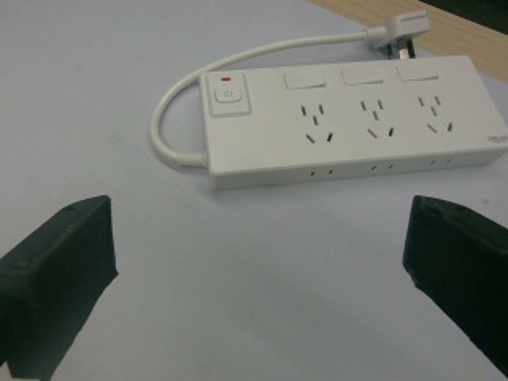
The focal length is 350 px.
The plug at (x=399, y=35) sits 10.5 inches from the camera.
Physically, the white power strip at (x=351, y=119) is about 9.7 inches in length.
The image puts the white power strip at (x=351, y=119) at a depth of 9.4 inches.
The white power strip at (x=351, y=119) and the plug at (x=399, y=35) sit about 3.6 inches from each other.
